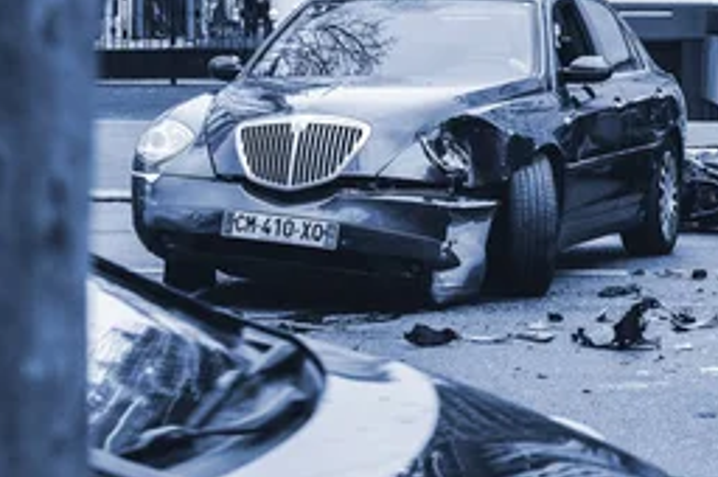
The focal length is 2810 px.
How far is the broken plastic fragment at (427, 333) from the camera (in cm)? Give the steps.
Edges: (402, 335), (460, 335)
True size ≈ 24.5 cm
Apparent size = 460 - 402 = 58 px
Distance from the camera = focal length * true size / apparent size = 2810 * 24.5 / 58 = 1187.0 cm
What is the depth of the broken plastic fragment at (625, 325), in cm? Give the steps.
Edges: (576, 343), (659, 303)
True size ≈ 39.2 cm
Apparent size = sqrt((659 - 576)^2 + (343 - 303)^2) = 92 px
Distance from the camera = focal length * true size / apparent size = 2810 * 39.2 / 92 = 1197.3 cm
